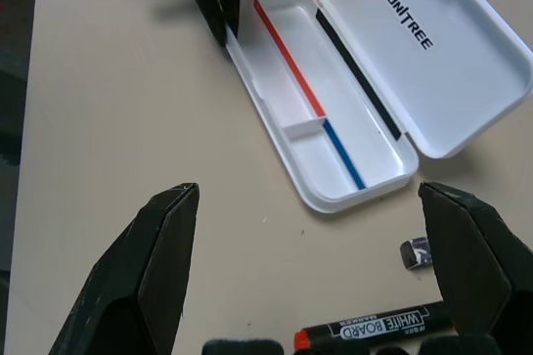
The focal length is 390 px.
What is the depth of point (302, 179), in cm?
25.5
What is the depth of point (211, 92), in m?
0.291
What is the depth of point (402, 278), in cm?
24.5
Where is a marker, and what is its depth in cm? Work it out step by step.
Location: (405, 324)
Edges: (369, 315), (375, 346)
Span in pixels = √((375 − 369)² + (346 − 315)²) = 32 px
Actual span ≈ 1.7 cm
Distance from the camera = focal length × actual span ÷ span in pixels = 390 × 1.7 ÷ 32 = 20.7 cm
